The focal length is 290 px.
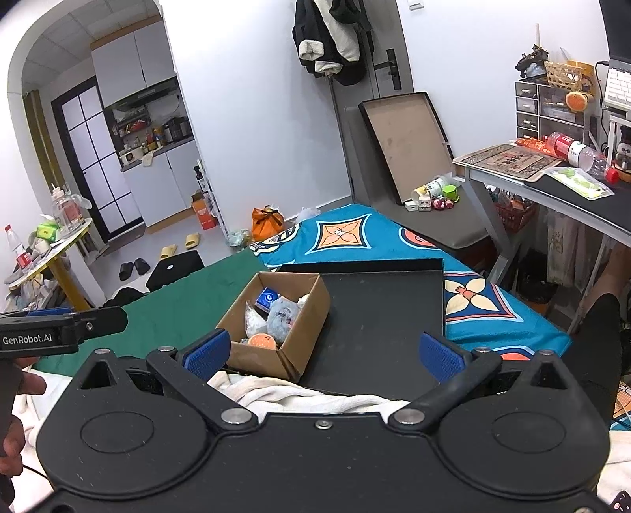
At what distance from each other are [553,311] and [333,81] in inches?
69.82

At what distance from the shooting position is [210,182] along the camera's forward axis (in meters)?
1.711

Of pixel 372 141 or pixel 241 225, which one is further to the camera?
pixel 241 225

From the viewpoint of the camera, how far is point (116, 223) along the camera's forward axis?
9.323 ft

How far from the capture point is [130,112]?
7.707ft

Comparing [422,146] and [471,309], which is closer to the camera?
[471,309]

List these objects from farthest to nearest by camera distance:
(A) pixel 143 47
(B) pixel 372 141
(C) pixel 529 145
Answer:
(A) pixel 143 47 → (B) pixel 372 141 → (C) pixel 529 145

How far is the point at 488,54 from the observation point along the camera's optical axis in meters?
0.697

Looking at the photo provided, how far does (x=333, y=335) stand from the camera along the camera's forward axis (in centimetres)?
57.2

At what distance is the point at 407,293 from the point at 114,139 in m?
3.356

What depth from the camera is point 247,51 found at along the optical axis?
1386 mm

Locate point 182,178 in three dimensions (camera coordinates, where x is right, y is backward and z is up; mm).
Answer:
(-1409, -2582, 813)

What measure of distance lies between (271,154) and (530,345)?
1.743 metres

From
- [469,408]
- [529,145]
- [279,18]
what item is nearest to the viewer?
[469,408]

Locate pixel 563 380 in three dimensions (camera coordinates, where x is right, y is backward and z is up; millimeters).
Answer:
(71, -61, -35)

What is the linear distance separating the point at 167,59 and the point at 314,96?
1.771 metres

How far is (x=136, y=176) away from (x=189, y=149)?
603 mm

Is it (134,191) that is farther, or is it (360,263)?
(134,191)

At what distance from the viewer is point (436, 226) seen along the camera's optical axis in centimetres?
87.1

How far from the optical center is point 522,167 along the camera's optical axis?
501 mm

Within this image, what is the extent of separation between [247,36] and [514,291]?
1874mm

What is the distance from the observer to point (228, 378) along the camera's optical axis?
474mm

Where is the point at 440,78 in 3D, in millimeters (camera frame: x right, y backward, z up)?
(470, -962, 745)
